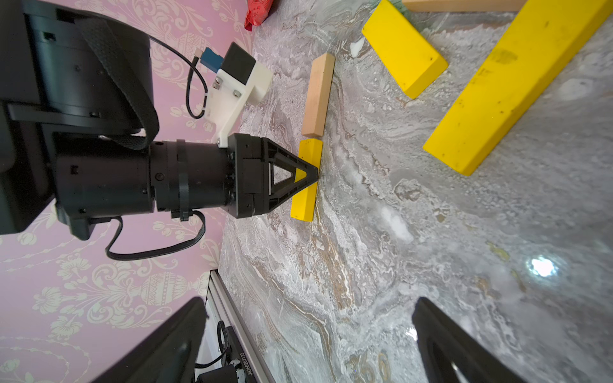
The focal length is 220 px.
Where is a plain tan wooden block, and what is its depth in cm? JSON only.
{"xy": [322, 68], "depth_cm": 25.3}
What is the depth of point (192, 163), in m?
0.177
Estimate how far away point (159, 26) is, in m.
0.482
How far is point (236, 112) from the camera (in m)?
0.198
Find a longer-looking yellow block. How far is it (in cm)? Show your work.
Position in the image: (552, 27)
Edge pixels: (492, 51), (540, 93)
Size in pixels = sqrt((540 - 492)**2 + (93 - 51)**2) = 64 px
Real size ~ 3.2 cm
Distance from the camera = focal length * real size / size in pixels = 220 * 3.2 / 64 = 11.0 cm
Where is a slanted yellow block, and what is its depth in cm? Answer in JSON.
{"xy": [413, 63], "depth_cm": 15.9}
